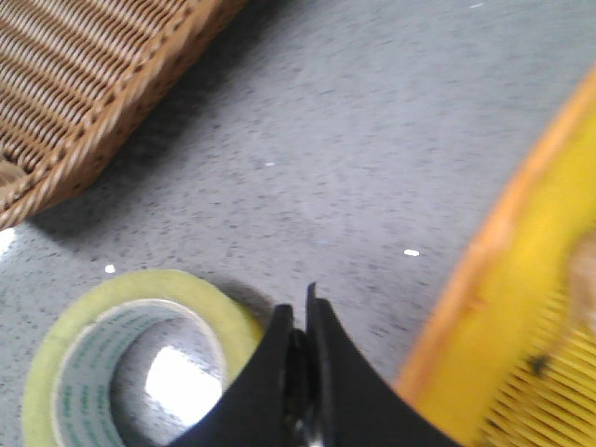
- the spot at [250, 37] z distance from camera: 31.8 cm.
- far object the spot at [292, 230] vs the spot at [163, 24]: The spot at [163, 24].
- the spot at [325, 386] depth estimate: 7.7 cm.
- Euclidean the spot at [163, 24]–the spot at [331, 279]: 20.7 cm.
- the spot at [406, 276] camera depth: 25.8 cm.
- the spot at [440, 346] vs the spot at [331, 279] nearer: The spot at [440, 346].
